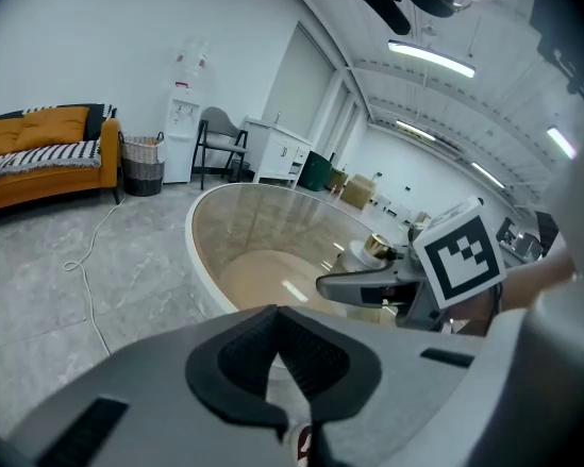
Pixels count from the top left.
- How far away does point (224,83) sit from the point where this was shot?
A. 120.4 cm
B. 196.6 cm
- A
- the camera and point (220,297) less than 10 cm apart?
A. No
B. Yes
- A
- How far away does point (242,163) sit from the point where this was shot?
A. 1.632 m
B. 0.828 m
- A
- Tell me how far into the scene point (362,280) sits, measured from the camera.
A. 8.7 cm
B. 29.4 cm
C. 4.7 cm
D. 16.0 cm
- D
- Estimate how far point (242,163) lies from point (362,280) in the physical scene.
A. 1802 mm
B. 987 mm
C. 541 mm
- A
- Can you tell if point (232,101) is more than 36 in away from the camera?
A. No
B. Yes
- B
